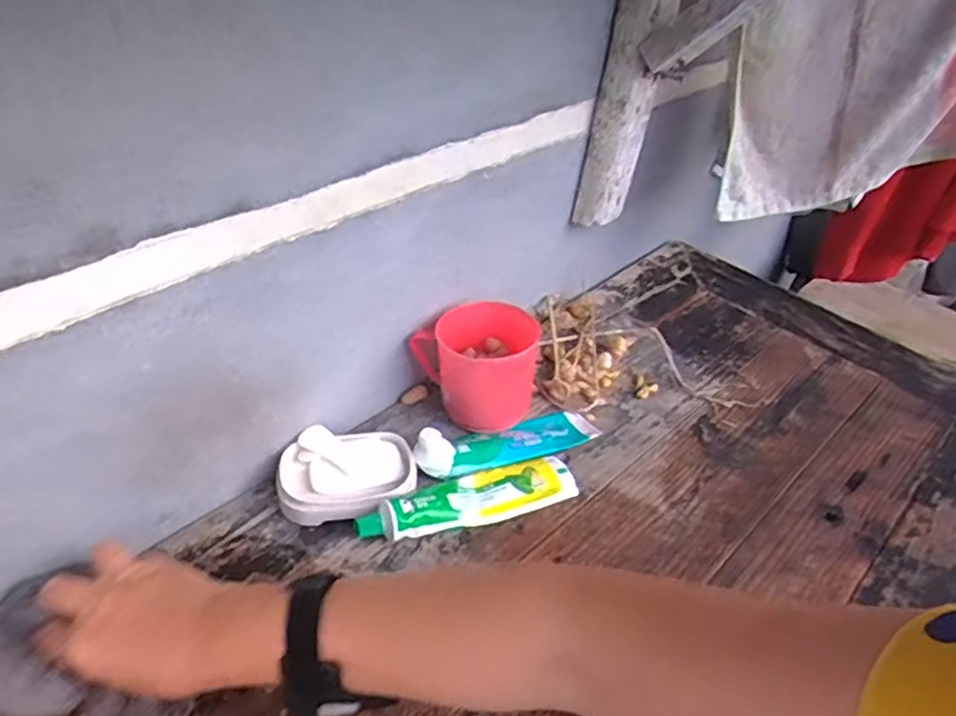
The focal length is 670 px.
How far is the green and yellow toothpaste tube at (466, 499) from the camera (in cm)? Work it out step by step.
Endpoints: (354, 530), (573, 474)
Actual size ~ 19.6 cm
Size in pixels = sqrt((573 - 354)**2 + (530 - 474)**2) = 226 px
Depth = focal length * actual size / size in pixels = 670 * 19.6 / 226 = 58.1 cm
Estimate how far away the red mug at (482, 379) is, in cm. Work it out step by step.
Endpoints: (408, 351), (540, 351)
Actual size ~ 12.9 cm
Size in pixels = 540 - 408 = 132 px
Depth = focal length * actual size / size in pixels = 670 * 12.9 / 132 = 65.5 cm
